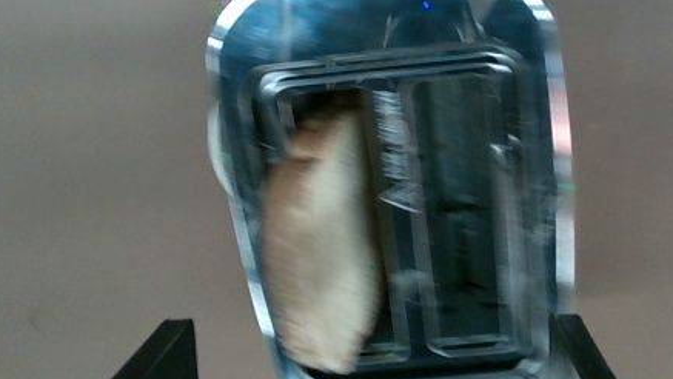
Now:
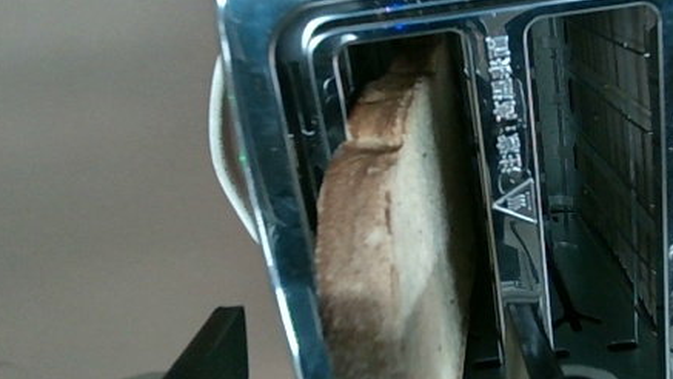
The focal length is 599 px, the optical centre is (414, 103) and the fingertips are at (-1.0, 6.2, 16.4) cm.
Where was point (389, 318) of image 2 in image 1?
[302, 260]
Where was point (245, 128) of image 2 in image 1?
[228, 142]
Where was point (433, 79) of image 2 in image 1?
[350, 118]
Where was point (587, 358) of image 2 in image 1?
[467, 310]
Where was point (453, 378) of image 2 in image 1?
[362, 313]
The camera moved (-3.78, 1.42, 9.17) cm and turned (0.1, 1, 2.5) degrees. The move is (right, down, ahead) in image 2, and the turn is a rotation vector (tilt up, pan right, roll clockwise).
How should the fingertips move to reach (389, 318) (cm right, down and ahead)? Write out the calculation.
Same point in image 1: (302, 260)
Lens distortion: small
Without the rotation = (302, 260) rotated by (-0.1, -1, -2.5) degrees = (298, 267)
Parallax in x = 298 − 389 = -91 px
Pixels from centre = 298 − 414 = -116 px
Depth = (focal length × move right − pixels from centre × move ahead) ÷ parallax = (599 × (-3.78) − (-116) × 9.17) ÷ (-91) = (-2264.22 − (-1063.72)) ÷ (-91) = -1200.5 ÷ (-91) = 13.2 cm
Right of the camera = (x − centre x) × depth ÷ focal length = (389 − 414) × 13.2 ÷ 599 = -0.6 cm
Down from the camera = (y − centre y) × depth ÷ focal length = (318 − 103) × 13.2 ÷ 599 = 4.7 cm
Offset = (right, down, depth) − fingertips = (-0.6, 4.7, 13.2) − (-1.0, 6.2, 16.4) = (0.4, -1.5, -3.2) cm
Would closing now pinch that exact spot? maybe
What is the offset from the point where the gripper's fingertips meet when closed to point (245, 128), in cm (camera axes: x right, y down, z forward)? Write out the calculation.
Same point in image 1: (228, 142)
Lens distortion: small
Without the rotation = (228, 142) rotated by (-0.1, -1, -2.5) degrees = (218, 152)
Parallax in x = 218 − 245 = -27 px
Pixels from centre = 218 − 414 = -196 px
Depth = (focal length × move right − pixels from centre × move ahead) ÷ parallax = (599 × (-3.78) − (-196) × 9.17) ÷ (-27) = (-2264.22 − (-1797.32)) ÷ (-27) = -466.9 ÷ (-27) = 17.3 cm
Right of the camera = (x − centre x) × depth ÷ focal length = (245 − 414) × 17.3 ÷ 599 = -4.9 cm
Down from the camera = (y − centre y) × depth ÷ focal length = (128 − 103) × 17.3 ÷ 599 = 0.7 cm
Offset = (right, down, depth) − fingertips = (-4.9, 0.7, 17.3) − (-1.0, 6.2, 16.4) = (-3.9, -5.5, 0.9) cm
Would closing now pinch that exact spot? no
